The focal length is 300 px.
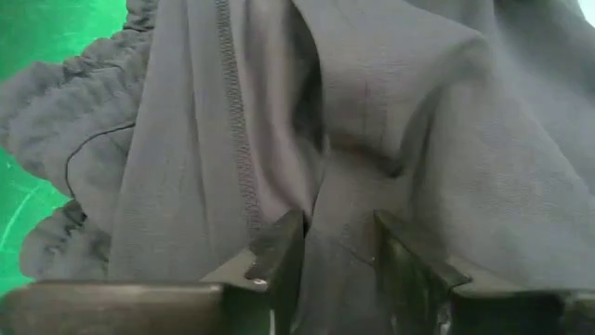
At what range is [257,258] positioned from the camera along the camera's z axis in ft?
0.22

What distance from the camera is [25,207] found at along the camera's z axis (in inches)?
6.31

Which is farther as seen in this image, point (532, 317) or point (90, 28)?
point (90, 28)

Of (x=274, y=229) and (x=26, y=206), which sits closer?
(x=274, y=229)

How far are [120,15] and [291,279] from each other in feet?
0.74

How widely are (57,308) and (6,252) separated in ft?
0.55

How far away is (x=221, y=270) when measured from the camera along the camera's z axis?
0.06 m

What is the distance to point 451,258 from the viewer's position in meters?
0.07

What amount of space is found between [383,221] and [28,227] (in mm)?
180

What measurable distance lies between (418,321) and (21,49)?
27.9 centimetres

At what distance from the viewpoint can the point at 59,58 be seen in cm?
19.8

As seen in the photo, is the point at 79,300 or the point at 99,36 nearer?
the point at 79,300

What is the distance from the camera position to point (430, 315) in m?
0.06

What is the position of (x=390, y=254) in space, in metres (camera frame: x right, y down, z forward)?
(0.025, 0.023, 0.083)

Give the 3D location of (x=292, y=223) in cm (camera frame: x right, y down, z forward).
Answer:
(-0.2, 1.6, 9.0)

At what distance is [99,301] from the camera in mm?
36

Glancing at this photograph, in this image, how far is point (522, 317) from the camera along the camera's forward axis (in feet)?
0.13

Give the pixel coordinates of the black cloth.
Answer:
[339, 223]
